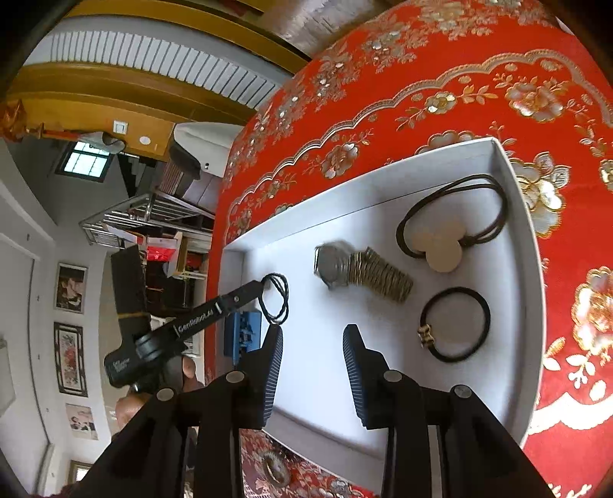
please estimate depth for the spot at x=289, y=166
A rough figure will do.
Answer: Roughly 29 centimetres.
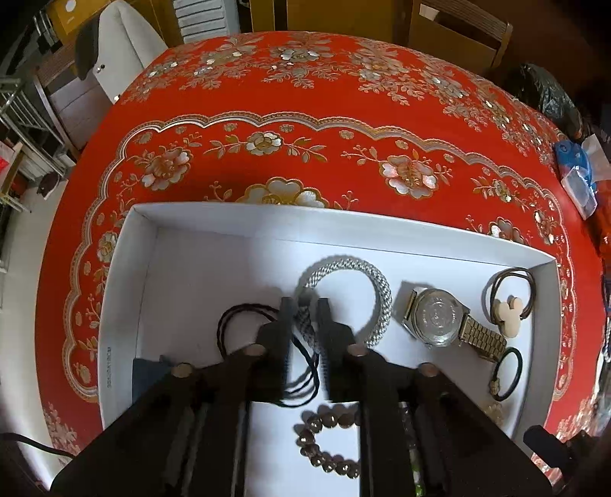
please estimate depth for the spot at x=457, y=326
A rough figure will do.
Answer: Roughly 12 centimetres.
